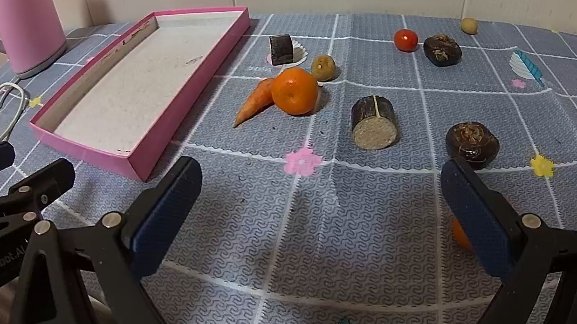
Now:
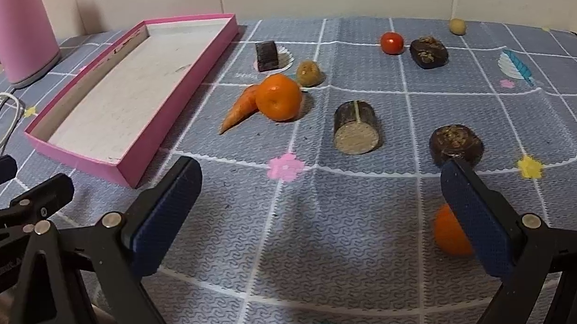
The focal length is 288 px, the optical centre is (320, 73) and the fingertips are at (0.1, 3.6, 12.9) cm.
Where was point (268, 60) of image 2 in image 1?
[282, 53]
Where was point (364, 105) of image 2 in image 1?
[383, 100]
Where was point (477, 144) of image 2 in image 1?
[492, 141]
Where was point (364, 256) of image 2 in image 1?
[383, 251]
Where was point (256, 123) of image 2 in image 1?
[270, 116]
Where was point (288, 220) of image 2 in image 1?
[306, 216]
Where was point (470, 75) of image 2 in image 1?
[482, 73]
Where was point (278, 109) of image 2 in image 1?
[295, 103]
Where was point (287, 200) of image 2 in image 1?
[305, 195]
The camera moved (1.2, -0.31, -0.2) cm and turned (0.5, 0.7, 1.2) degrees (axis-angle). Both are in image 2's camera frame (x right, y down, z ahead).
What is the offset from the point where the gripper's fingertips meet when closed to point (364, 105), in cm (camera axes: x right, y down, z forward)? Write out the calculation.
Same point in image 1: (383, 100)
Lens distortion: small
Without the rotation = (383, 100) rotated by (-0.5, -0.7, -1.2) degrees = (380, 101)
Disparity in x = 380 − 364 = 16 px
Pixels from centre = 380 − 320 = 60 px
Depth = (focal length × move right − pixels from centre × move ahead) / disparity = (288 × 1.2 − 60 × (-0.2)) / 16 = (345.6 − (-12)) / 16 = 357.6 / 16 = 22.4 cm
Right of the camera = (x − centre x) × depth / focal length = (364 − 320) × 22.4 / 288 = 3.4 cm
Down from the camera = (y − centre y) × depth / focal length = (105 − 73) × 22.4 / 288 = 2.5 cm
Offset = (right, down, depth) − fingertips = (3.4, 2.5, 22.4) − (0.1, 3.6, 12.9) = (3.3, -1.1, 9.5) cm
Between the fingers? no
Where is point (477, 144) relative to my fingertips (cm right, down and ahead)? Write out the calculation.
Same point in image 1: (492, 141)
Lens distortion: too large to triangulate
Depth by eye ≈ 19.0 cm
Right of the camera ≈ 11.8 cm
Down from the camera ≈ 5.3 cm
Offset = (right, down, depth) − fingertips = (11.8, 5.3, 19.0) − (0.1, 3.6, 12.9) = (11.7, 1.7, 6.1) cm
Between the fingers? no
